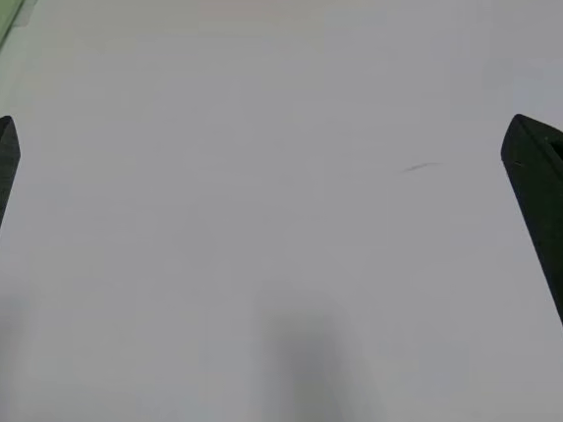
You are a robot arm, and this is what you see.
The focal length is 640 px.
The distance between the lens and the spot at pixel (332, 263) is 24 cm.
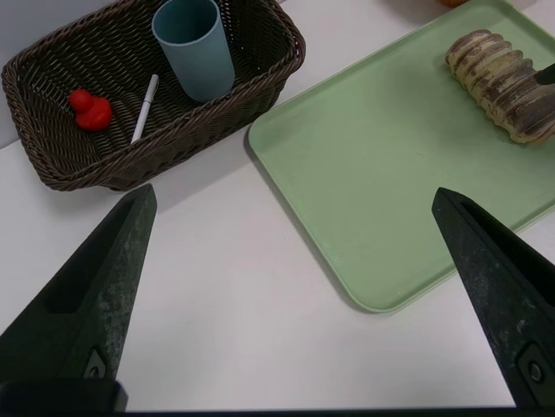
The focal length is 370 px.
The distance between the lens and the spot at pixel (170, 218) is 44 cm.
